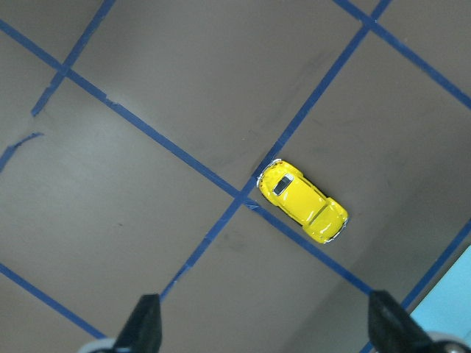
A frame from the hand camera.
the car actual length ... 4.4 inches
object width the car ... 1.7 inches
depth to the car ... 14.7 inches
